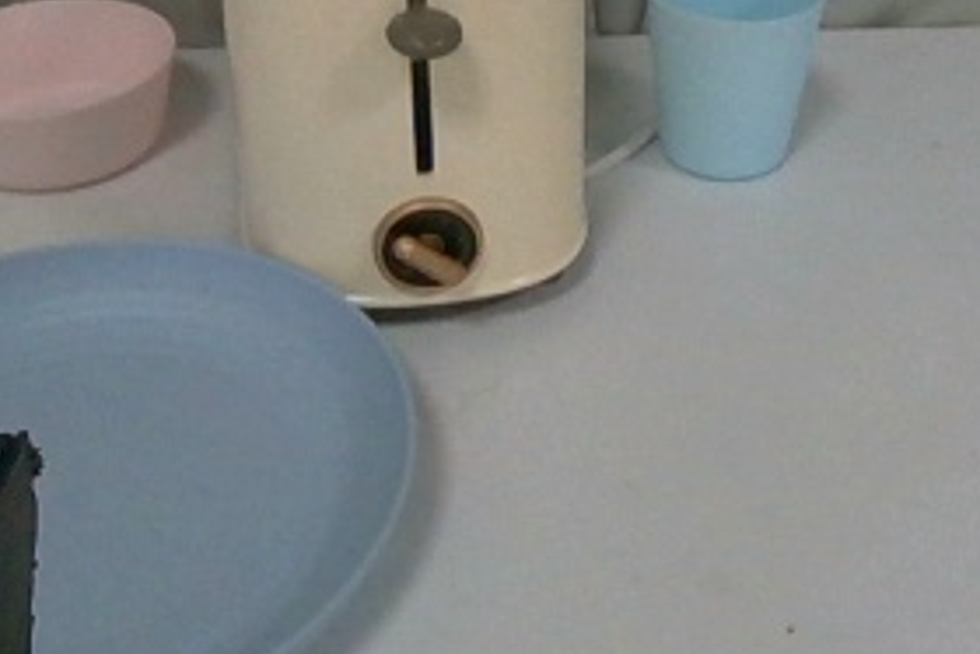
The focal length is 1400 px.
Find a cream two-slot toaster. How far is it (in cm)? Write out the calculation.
Pixel: (407, 22)
Edge pixels: (226, 33), (583, 28)
Apparent size = √((583 - 226)² + (33 - 28)²) = 357 px
Actual size ≈ 12.6 cm
Distance from the camera = focal length · actual size / apparent size = 1400 · 12.6 / 357 = 49.4 cm
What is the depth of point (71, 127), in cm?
59.6
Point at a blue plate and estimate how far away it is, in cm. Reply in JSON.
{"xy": [211, 407], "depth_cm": 48.5}
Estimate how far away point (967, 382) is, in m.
0.500
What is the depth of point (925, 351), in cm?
51.5
